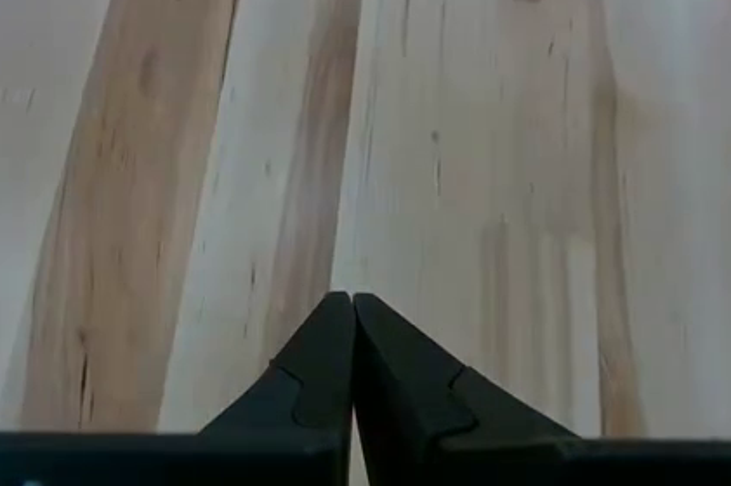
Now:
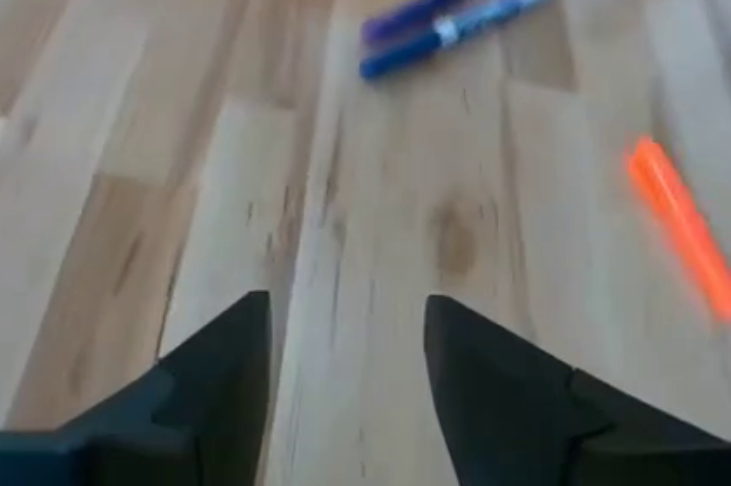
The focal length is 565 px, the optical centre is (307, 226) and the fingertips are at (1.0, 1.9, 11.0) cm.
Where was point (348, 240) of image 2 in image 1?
out of view
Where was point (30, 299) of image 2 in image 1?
[90, 7]
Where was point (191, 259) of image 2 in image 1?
out of view
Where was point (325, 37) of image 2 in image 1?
out of view
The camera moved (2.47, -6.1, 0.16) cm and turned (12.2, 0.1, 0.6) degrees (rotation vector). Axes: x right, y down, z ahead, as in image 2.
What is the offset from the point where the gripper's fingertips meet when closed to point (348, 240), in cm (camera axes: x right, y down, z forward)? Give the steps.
In image 1: out of view, so can't triangulate
Estimated depth ≈ 23.2 cm
Right of the camera = (x − centre x) × depth / focal length = (348 − 307) × 23.2 / 565 = 1.7 cm
Down from the camera = (y − centre y) × depth / focal length = (240 − 226) × 23.2 / 565 = 0.6 cm
Offset = (right, down, depth) − fingertips = (1.7, 0.6, 23.2) − (1.0, 1.9, 11.0) = (0.7, -1.3, 12.2) cm
Would the fingertips close on that exact spot? no
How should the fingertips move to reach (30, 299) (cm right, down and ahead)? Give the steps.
In image 1: (90, 7)
Lens distortion: small
Corrected for the turn = (90, 7) rotated by (-12.2, -0.1, -0.6) degrees = (99, 139)
Shift in y = 139 − 299 = -160 px
Pixels from centre = 139 − 226 = -87 px
Depth = (focal length × move down − pixels from centre × move ahead) / shift = (565 × (-6.1) − (-87) × 0.16) / (-160) = (-3446.5 − (-13.92)) / (-160) = -3432.58 / (-160) = 21.5 cm
Right of the camera = (x − centre x) × depth / focal length = (30 − 307) × 21.5 / 565 = -10.5 cm
Down from the camera = (y − centre y) × depth / focal length = (299 − 226) × 21.5 / 565 = 2.8 cm
Offset = (right, down, depth) − fingertips = (-10.5, 2.8, 21.5) − (1.0, 1.9, 11.0) = (-11.5, 0.9, 10.5) cm
Would the fingertips close on that exact spot? no
